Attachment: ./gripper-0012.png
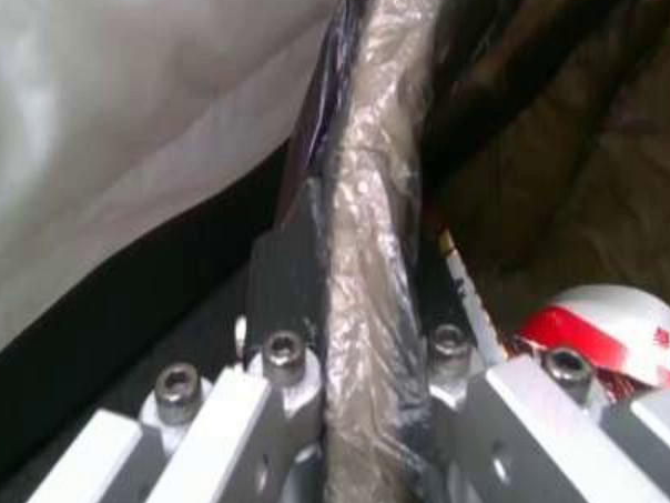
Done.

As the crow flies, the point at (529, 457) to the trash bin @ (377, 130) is 5.3 centimeters.
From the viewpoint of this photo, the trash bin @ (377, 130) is 11.1 centimeters away.
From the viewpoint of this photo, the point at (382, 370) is 9.8 centimeters away.
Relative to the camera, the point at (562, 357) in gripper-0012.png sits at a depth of 10.2 centimeters.
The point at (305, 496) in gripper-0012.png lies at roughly 10.1 centimeters from the camera.
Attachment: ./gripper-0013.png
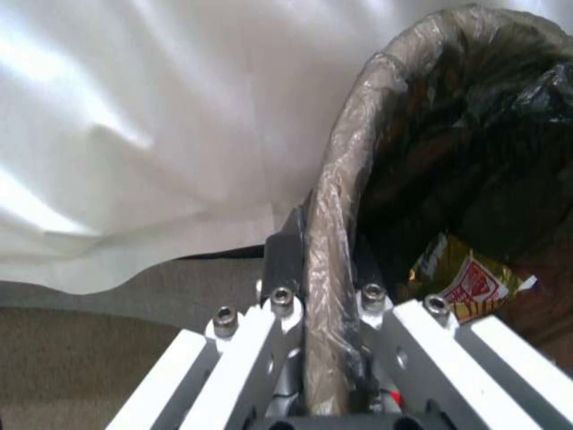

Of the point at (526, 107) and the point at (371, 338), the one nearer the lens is the point at (371, 338).
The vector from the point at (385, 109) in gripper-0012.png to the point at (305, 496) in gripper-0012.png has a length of 5.9 centimeters.
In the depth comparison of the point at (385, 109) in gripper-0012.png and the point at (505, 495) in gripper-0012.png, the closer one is the point at (505, 495) in gripper-0012.png.
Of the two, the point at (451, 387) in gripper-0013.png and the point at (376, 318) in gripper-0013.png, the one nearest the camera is the point at (451, 387) in gripper-0013.png.
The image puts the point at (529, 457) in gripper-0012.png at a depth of 8.2 centimeters.
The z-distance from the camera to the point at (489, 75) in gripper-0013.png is 14.6 centimeters.
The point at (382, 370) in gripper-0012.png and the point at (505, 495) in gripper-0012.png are 2.4 centimeters apart.
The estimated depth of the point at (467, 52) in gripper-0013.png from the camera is 13.6 centimeters.
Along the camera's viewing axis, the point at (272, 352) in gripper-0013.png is 8.8 centimeters out.
